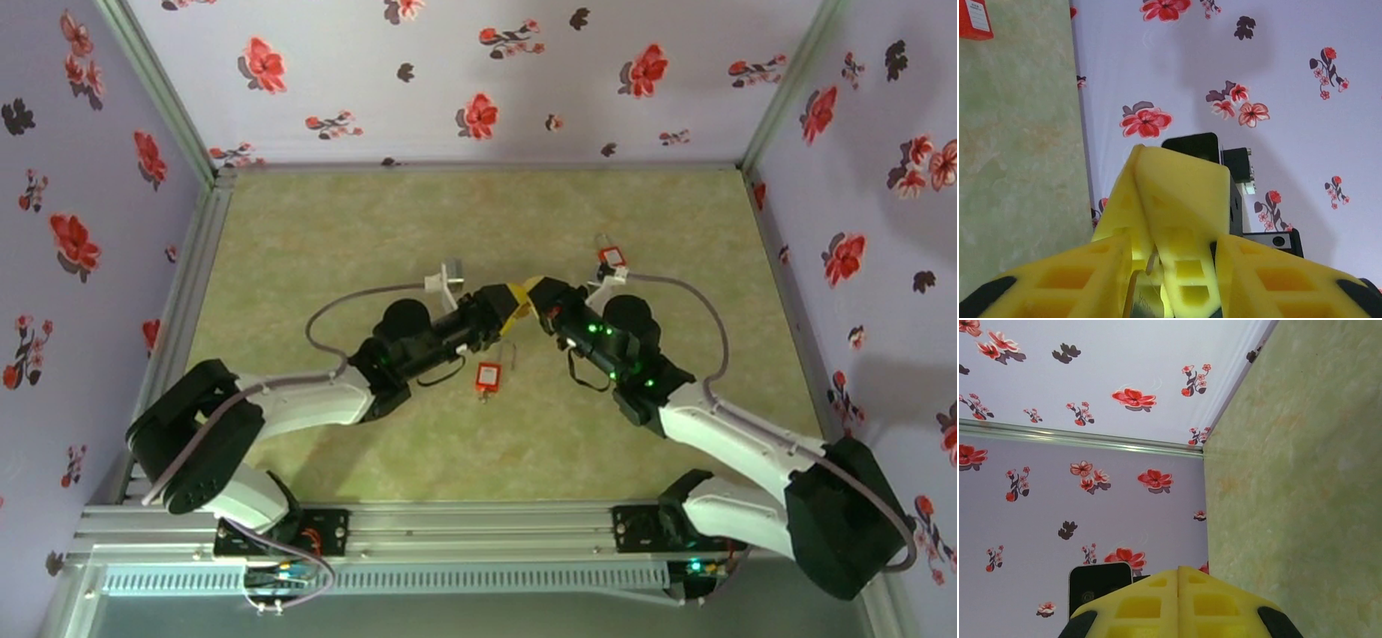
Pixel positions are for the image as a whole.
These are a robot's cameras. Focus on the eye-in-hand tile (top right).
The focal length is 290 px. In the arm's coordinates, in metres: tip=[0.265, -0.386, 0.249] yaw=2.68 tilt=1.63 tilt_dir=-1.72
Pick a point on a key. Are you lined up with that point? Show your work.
Key: at (1143, 292)
Where the gripper would land if lowered vertically: (1173, 230)
Error right in the picture: about 0.019 m (as if seen from straight overhead; perspective puts the point's pixel left of the landing spot)
Error up in the picture: about -0.004 m
Picture right, in the arm's axes = (cos(yaw), sin(yaw)) = (cos(2.68), sin(2.68)) = (-0.895, 0.445)
Picture up, in the arm's axes = (-sin(yaw), cos(yaw)) = (-0.445, -0.895)
Move = error right * picture right + error up * picture up = 0.019 * (-0.895, 0.445) + (-0.004) * (-0.445, -0.895) = (-0.015, 0.012) m
New position = tip + move = (0.265, -0.386) + (-0.015, 0.012) = (0.250, -0.374) m
Length of the move = sqrt((-0.015)^2 + 0.012^2) = 0.019 m
Lined up (within 0.02 m)? 0.019 < 0.02, so yes
